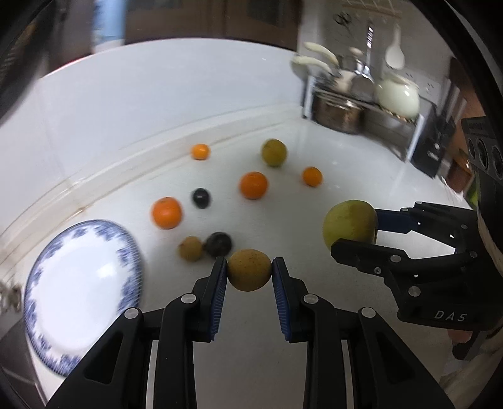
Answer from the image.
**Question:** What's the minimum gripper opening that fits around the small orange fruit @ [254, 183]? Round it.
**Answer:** roughly 4 centimeters

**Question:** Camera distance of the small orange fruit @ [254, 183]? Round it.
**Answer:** That's 26 centimeters.

